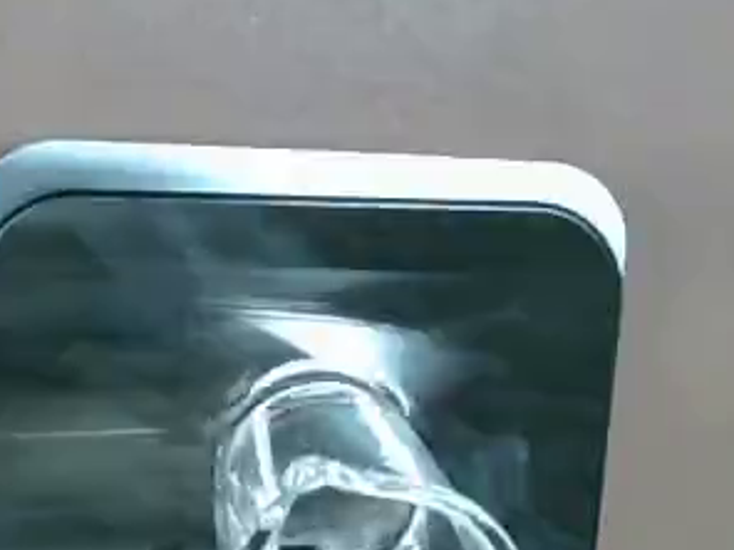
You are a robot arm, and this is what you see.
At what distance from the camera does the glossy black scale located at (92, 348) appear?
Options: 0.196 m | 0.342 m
0.196 m
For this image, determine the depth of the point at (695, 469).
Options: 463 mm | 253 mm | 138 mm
253 mm
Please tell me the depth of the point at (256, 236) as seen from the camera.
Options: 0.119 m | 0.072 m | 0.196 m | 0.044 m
0.196 m
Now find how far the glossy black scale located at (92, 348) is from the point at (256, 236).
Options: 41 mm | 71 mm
41 mm
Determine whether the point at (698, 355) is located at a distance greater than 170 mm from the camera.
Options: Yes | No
Yes
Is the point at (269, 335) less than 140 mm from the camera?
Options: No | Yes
No
